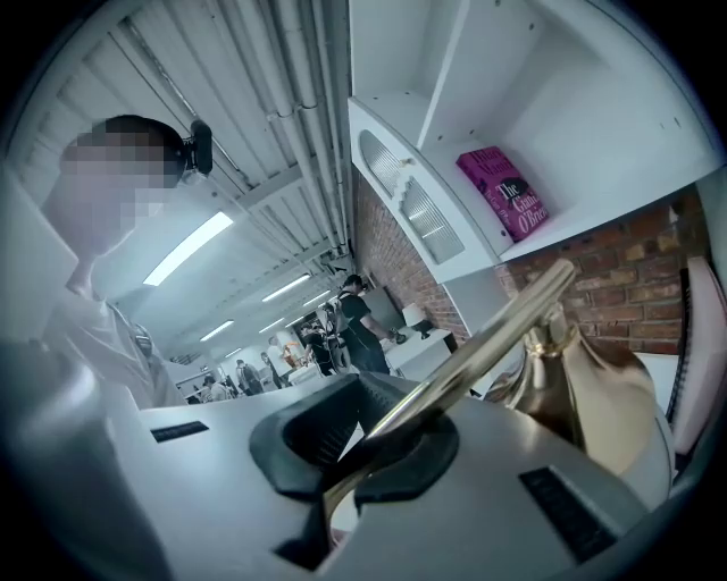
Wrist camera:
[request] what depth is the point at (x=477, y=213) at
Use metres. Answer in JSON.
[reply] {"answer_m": 0.328}
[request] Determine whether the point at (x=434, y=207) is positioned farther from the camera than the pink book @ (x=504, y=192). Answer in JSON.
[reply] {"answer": true}
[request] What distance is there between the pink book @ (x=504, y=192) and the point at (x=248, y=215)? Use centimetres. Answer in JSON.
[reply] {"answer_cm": 203.0}
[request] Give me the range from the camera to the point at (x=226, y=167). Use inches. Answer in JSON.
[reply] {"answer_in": 44.5}
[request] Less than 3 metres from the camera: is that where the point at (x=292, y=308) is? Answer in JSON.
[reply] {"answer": false}
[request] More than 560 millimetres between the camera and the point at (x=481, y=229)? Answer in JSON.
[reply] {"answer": false}
